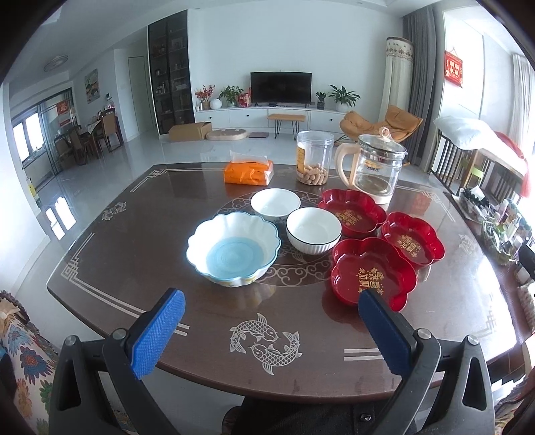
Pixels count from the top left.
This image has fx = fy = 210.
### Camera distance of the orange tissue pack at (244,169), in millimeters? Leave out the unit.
613

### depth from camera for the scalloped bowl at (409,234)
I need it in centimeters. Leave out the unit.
44.9

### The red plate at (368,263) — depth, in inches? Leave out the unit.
15.3

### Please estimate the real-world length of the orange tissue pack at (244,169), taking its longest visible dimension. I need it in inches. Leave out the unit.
6.0

